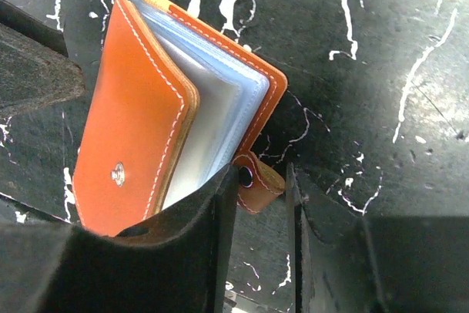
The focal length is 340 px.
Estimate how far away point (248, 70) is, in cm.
12.9
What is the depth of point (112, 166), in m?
0.133
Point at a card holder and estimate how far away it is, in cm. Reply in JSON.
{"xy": [187, 93], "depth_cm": 10.2}
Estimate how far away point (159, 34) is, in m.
0.126
